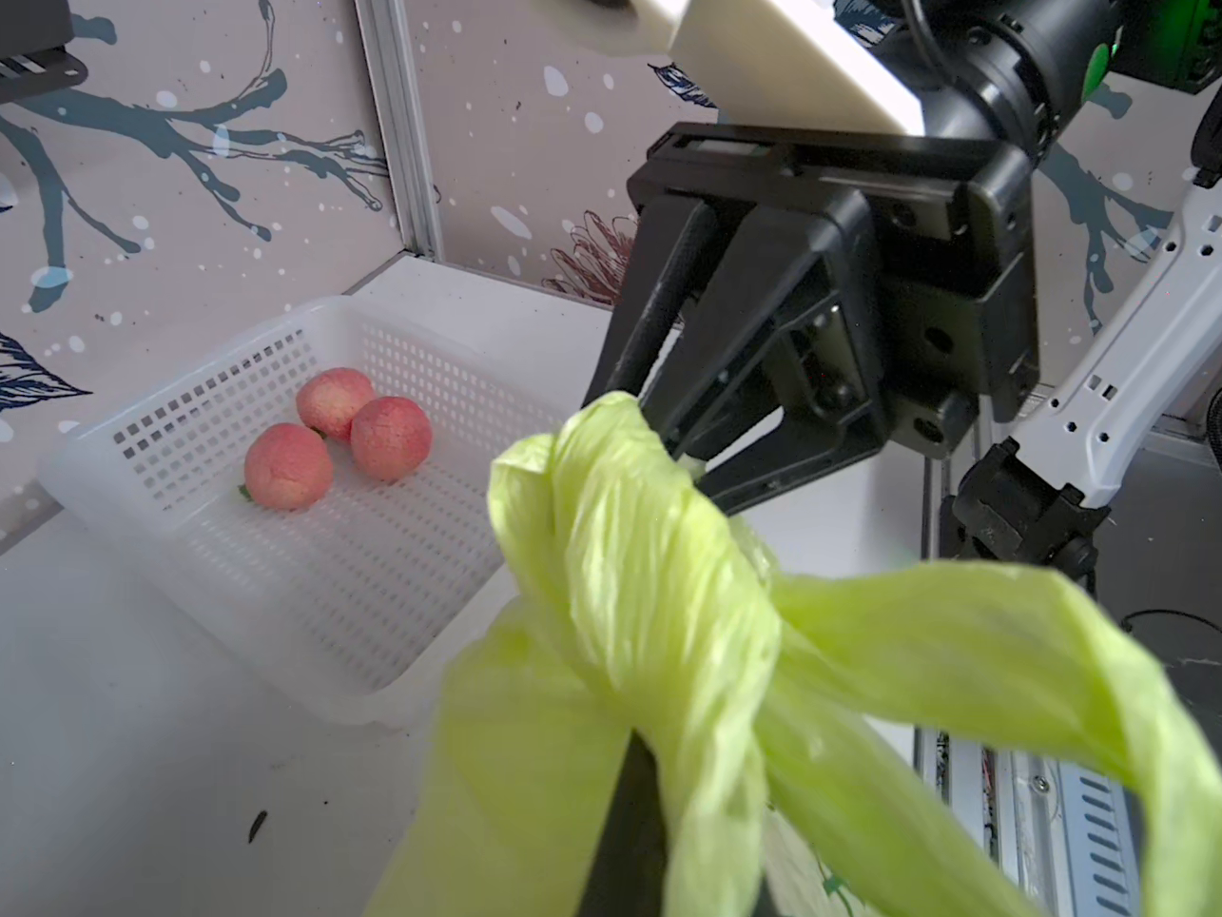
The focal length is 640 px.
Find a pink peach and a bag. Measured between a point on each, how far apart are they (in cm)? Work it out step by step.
Pink peach: at (392, 432), depth ≈ 55.0 cm
Bag: at (658, 630), depth ≈ 8.4 cm
Offset in the image plane ≈ 23.2 cm
Depth offset = 55.0 − 8.4 = 46.6 cm
Distance = √(offset in the image plane² + depth offset²) = √(23.2² + 46.6²) = 52.1 cm
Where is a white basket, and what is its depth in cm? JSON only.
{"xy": [328, 590], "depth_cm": 49.9}
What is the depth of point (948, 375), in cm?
14.5
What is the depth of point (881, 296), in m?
0.141
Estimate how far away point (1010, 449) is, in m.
0.448
